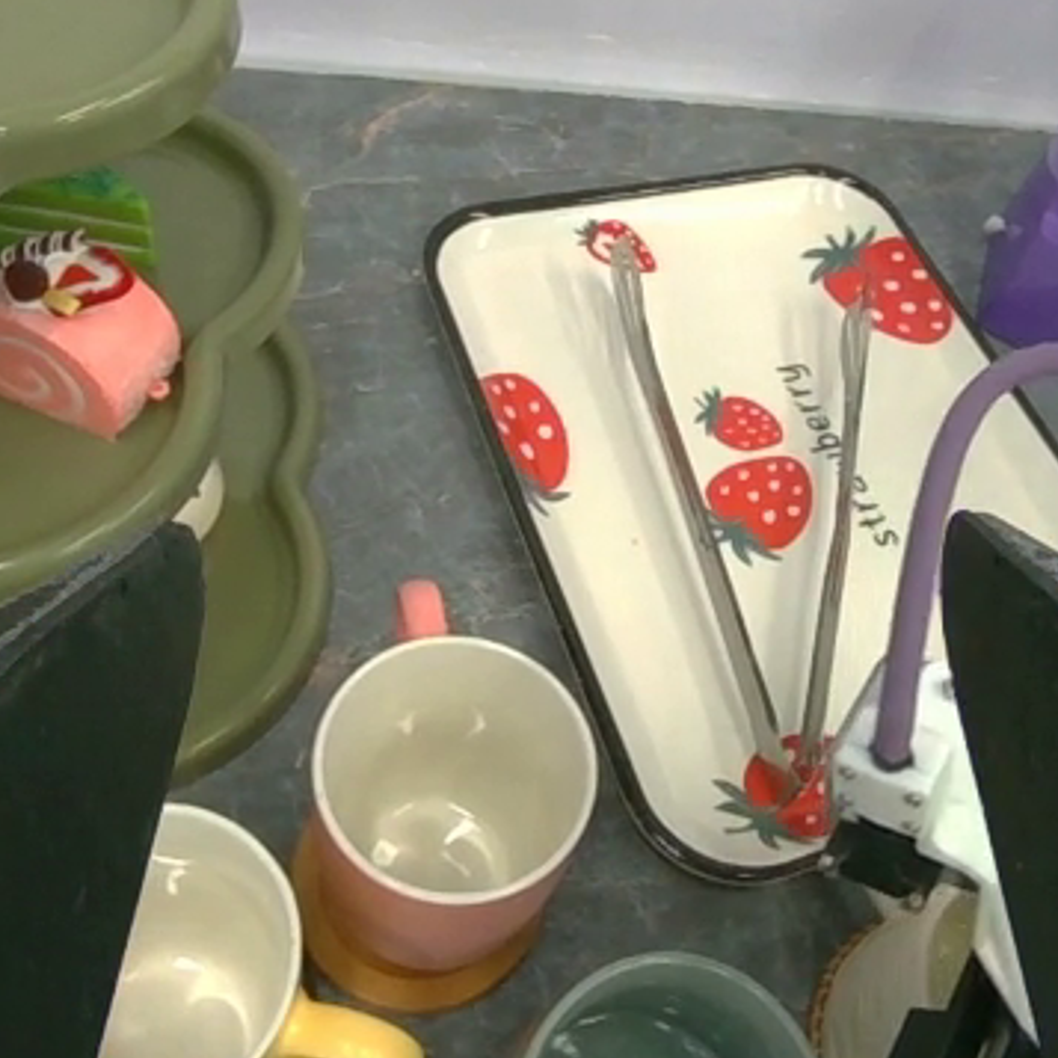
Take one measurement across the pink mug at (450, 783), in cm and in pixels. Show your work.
True span: about 9.8 cm
Edge pixels: (351, 941), (530, 657)
Apparent span = sqrt((530 - 351)^2 + (941 - 657)^2) = 336 px
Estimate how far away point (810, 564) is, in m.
0.56
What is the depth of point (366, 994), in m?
0.42
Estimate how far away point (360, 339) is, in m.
0.60
